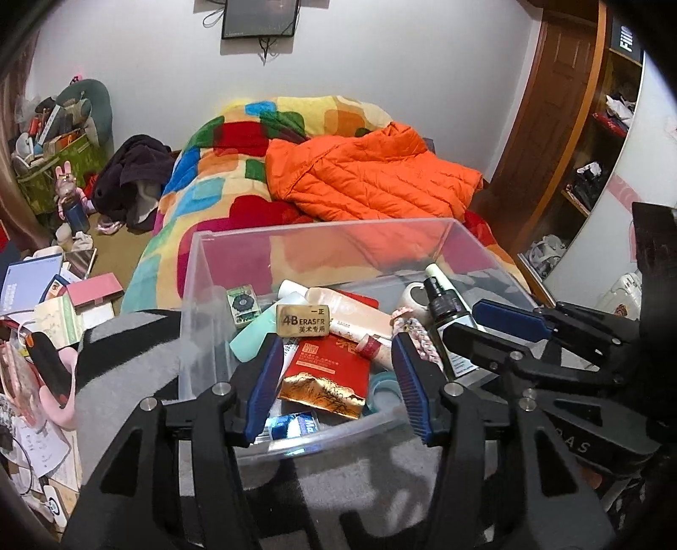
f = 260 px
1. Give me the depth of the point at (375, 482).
0.131 m
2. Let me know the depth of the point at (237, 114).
0.630 m
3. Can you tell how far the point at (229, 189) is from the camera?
0.510 m
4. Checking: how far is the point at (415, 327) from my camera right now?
0.202 m
